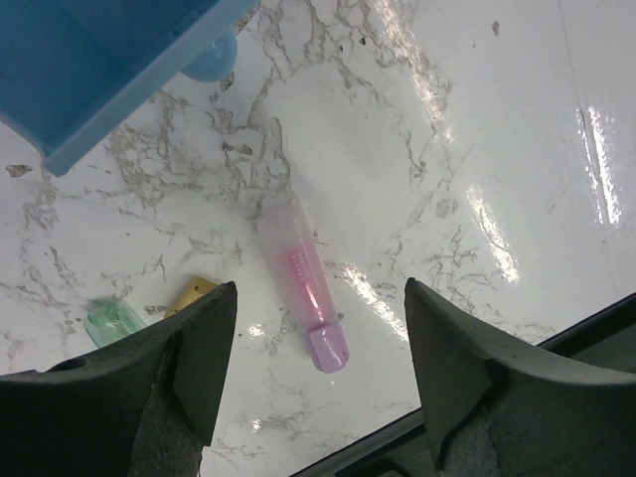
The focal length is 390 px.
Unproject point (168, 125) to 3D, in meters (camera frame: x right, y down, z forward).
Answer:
(-0.063, -0.047, 0.158)

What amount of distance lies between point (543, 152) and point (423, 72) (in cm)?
8.4

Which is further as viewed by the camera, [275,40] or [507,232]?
[507,232]

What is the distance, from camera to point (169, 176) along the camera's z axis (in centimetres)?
17.0

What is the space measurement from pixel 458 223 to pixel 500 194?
0.027 metres

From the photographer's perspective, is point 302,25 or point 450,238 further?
point 450,238

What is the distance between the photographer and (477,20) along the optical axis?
15.8 cm

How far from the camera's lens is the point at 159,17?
13.4 centimetres

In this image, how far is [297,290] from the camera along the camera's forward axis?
0.698 feet

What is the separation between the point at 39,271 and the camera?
0.183 metres

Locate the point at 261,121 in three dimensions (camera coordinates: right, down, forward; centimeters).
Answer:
(-2.6, -5.0, 16.4)

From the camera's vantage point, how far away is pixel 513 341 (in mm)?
88

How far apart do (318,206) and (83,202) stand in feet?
0.344

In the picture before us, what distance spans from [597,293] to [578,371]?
265 mm

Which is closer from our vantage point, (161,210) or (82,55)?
(82,55)

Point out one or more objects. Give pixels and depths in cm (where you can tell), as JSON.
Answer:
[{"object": "pink marker", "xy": [303, 287], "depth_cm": 21.1}, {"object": "green stick", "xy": [110, 319], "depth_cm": 19.6}, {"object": "tan block", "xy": [193, 294]}]

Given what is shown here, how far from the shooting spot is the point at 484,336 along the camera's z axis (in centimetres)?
9.1

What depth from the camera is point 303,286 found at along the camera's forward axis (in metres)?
0.211
